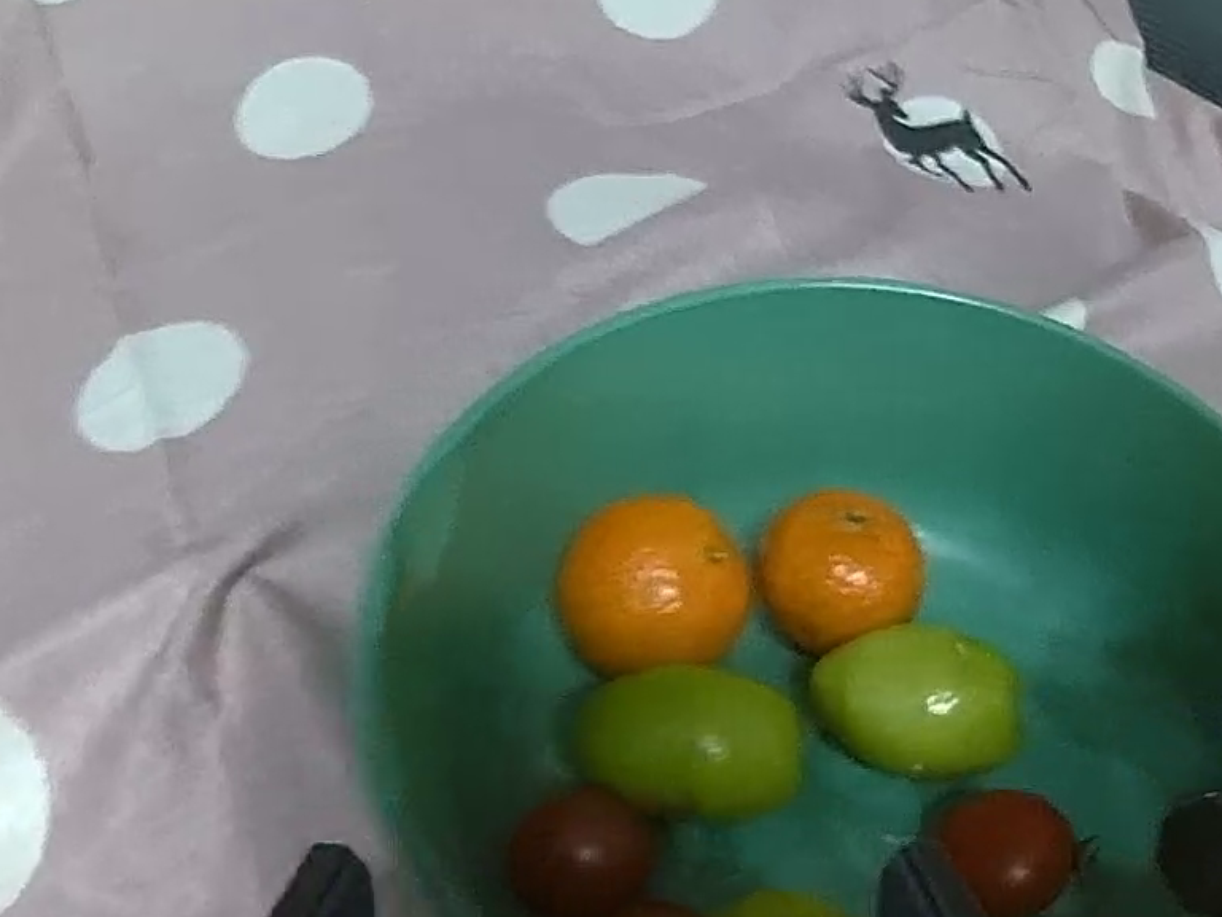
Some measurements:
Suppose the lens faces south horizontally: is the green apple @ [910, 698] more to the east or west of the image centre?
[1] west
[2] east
[1]

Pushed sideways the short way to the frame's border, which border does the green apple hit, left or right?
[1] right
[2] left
[1]

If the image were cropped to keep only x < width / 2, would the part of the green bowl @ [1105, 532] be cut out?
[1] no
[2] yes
[2]

